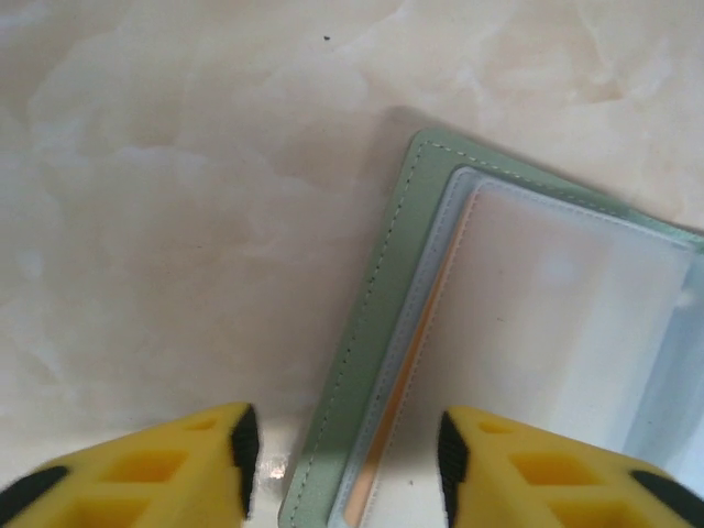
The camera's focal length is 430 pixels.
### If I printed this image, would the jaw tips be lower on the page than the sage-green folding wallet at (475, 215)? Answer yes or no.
Yes

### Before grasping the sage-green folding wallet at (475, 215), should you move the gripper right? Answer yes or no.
Yes

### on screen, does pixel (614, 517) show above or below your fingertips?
Below

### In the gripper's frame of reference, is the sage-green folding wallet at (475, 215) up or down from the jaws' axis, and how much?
Up 3.7 cm

